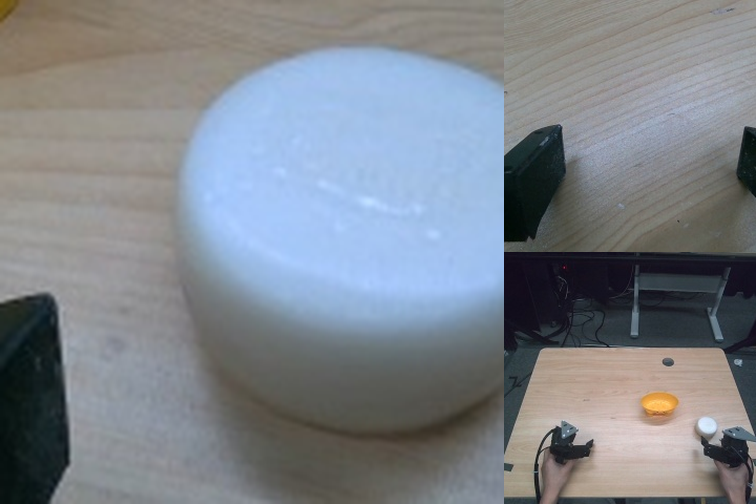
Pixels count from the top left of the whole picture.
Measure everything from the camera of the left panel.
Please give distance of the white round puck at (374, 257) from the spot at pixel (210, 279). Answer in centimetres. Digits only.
2.5
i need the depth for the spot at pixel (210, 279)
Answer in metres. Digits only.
0.120
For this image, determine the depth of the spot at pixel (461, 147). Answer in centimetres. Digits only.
12.7
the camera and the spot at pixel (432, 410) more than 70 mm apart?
Yes
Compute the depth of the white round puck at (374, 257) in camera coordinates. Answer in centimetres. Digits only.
11.4
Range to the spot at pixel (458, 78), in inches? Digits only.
5.4
